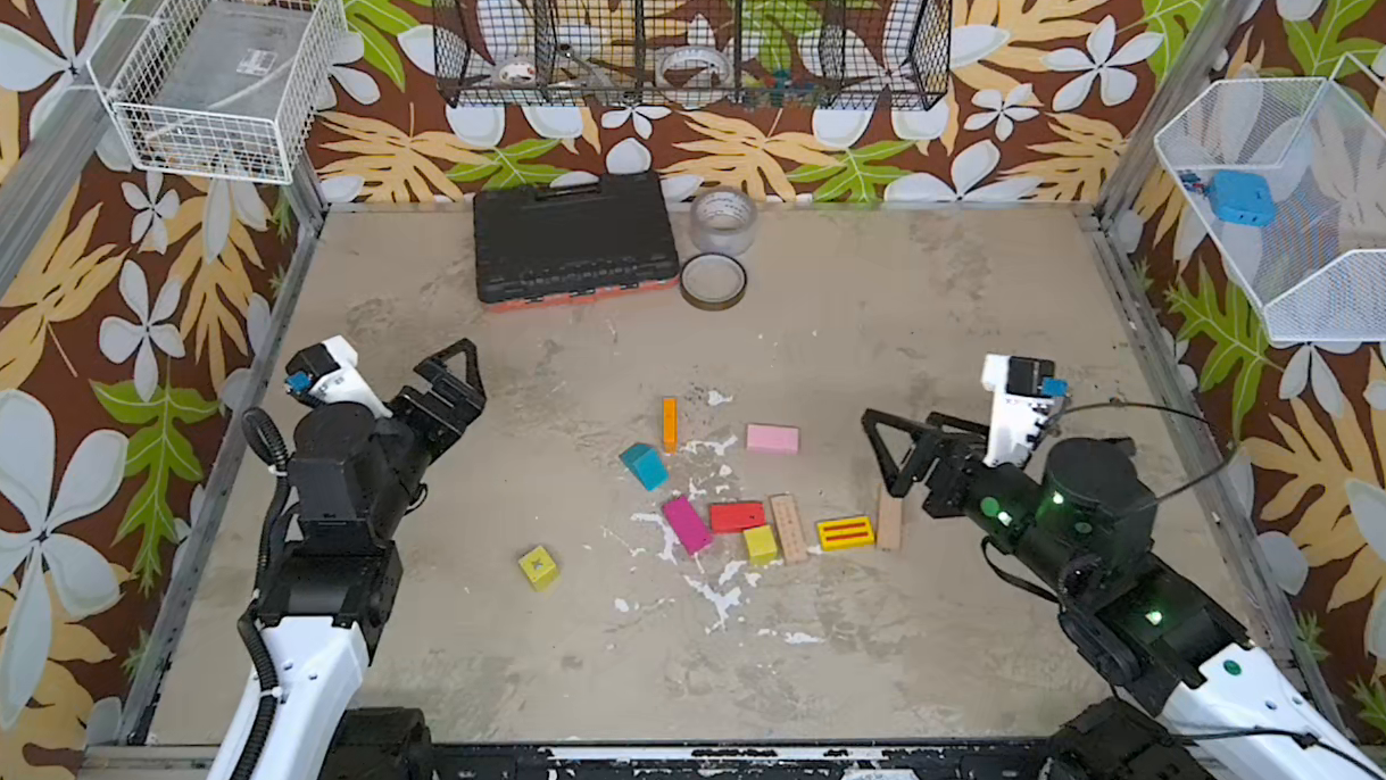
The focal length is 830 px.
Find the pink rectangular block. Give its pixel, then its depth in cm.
(763, 439), 97.5 cm
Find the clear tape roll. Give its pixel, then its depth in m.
(723, 217), 1.214 m
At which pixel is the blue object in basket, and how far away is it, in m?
(1244, 197), 0.871 m
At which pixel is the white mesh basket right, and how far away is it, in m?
(1376, 232), 0.788 m
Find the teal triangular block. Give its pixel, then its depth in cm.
(650, 466), 95.1 cm
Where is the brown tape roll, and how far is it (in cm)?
(715, 281), 114.5 cm
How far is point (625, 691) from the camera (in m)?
0.821
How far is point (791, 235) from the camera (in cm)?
120.7
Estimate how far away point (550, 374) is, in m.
1.053
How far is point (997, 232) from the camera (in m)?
1.211
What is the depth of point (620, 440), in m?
0.993
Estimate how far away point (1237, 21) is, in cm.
99.7
